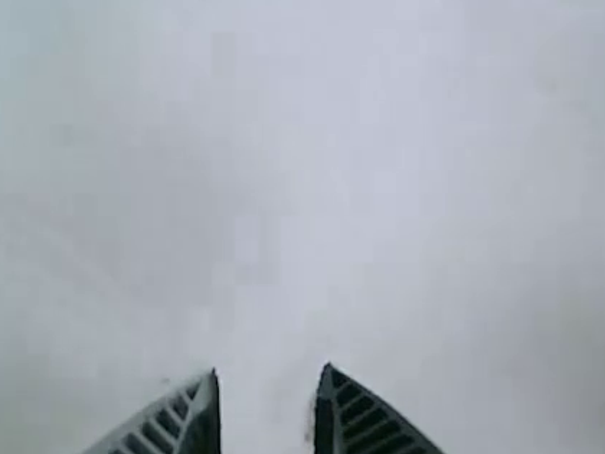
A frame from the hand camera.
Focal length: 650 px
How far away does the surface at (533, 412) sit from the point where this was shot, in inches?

7 inches

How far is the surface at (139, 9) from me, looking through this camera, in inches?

8 inches

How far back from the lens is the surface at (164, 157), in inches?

8 inches

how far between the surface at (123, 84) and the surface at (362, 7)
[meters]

0.08 meters

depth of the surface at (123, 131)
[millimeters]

204 millimeters

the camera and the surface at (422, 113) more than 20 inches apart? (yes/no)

no

